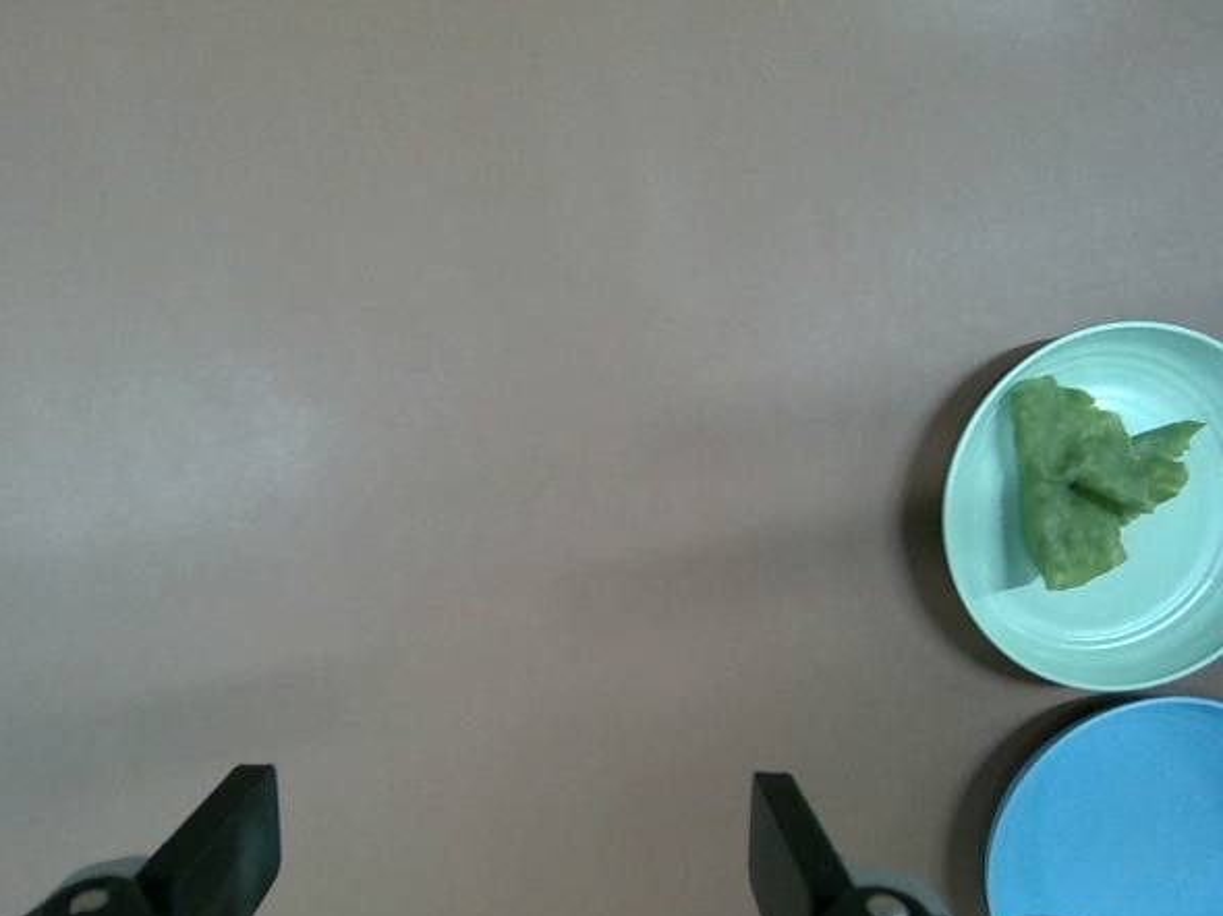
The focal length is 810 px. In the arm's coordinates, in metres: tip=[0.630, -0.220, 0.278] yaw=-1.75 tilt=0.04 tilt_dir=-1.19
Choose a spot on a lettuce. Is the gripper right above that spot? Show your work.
Lettuce: at (1081, 479)
Going straight down, the gripper lands at: (530, 586)
Gap right in the image ≈ 0.293 m
Gap up in the image ≈ 0.053 m
Image right, in the arm's axes = (cos(yaw), sin(yaw)) = (cos(-1.75), sin(-1.75)) = (-0.178, -0.984)
Image up, in the arm's axes = (-sin(yaw), cos(yaw)) = (0.984, -0.178)
Move = gap right × image right + gap up × image up = 0.293 × (-0.178, -0.984) + 0.053 × (0.984, -0.178) = (0.000, -0.298) m
Goal = tip + move = (0.630, -0.220) + (0.000, -0.298) = (0.630, -0.518) m
Distance to move = √(0.000² + (-0.298)²) = 0.298 m
Lined up (within 0.02 m)? 0.298 ≥ 0.02, so no
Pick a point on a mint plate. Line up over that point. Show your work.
Mint plate: at (1141, 624)
Going straight down, the gripper lands at: (530, 586)
Gap right in the image ≈ 0.343 m
Gap up in the image ≈ -0.029 m
Image right, in the arm's axes = (cos(yaw), sin(yaw)) = (cos(-1.75), sin(-1.75)) = (-0.178, -0.984)
Image up, in the arm's axes = (-sin(yaw), cos(yaw)) = (0.984, -0.178)
Move = gap right × image right + gap up × image up = 0.343 × (-0.178, -0.984) + (-0.029) × (0.984, -0.178) = (-0.090, -0.332) m
Goal = tip + move = (0.630, -0.220) + (-0.090, -0.332) = (0.540, -0.552) m
Distance to move = √((-0.090)² + (-0.332)²) = 0.344 m
Lined up to begin with (within 0.02 m)? 0.344 ≥ 0.02, so no
